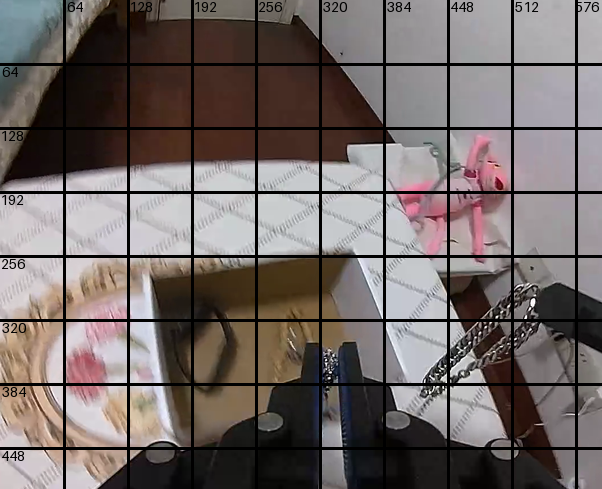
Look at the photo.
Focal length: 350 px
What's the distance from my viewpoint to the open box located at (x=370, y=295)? Depth: 0.279 m.
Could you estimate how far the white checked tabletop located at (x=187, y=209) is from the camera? Its depth is about 0.372 m.
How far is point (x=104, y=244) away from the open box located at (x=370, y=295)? Approximately 0.267 m.
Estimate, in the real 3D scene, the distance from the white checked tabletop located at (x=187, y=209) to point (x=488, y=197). It's about 0.736 m.
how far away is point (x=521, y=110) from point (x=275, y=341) Just about 0.806 m.
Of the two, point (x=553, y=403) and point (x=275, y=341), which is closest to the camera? The nearer one is point (x=275, y=341).
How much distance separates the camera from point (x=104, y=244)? Somewhere near 0.322 m.
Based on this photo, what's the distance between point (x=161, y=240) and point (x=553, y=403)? Estimated: 0.930 m.
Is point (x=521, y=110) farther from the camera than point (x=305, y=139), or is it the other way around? Point (x=305, y=139).
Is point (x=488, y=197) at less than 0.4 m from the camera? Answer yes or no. no
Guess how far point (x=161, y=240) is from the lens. Roughly 0.342 m from the viewpoint.
